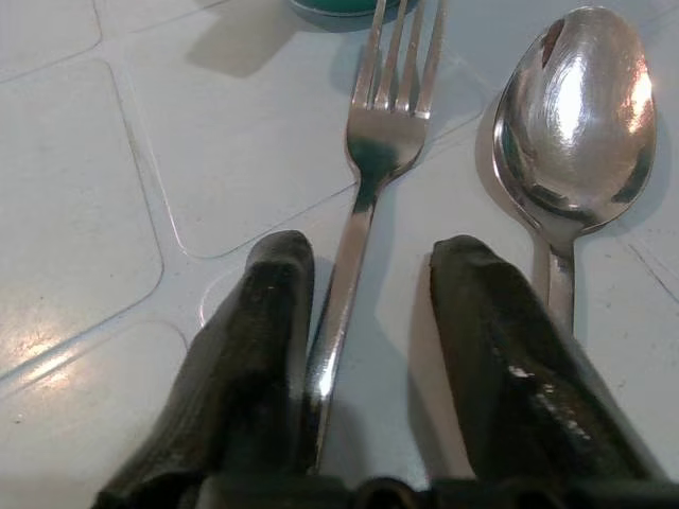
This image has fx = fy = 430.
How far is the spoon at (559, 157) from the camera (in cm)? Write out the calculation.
Actual size ~ 4.0 cm
Opposite edges: (495, 125), (636, 196)
Size in the image = sqrt((636 - 495)**2 + (196 - 125)**2) = 158 px
Depth = focal length * actual size / size in the image = 430 * 4.0 / 158 = 10.9 cm
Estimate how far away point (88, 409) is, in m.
0.096
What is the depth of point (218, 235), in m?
0.119
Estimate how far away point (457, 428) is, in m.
0.090
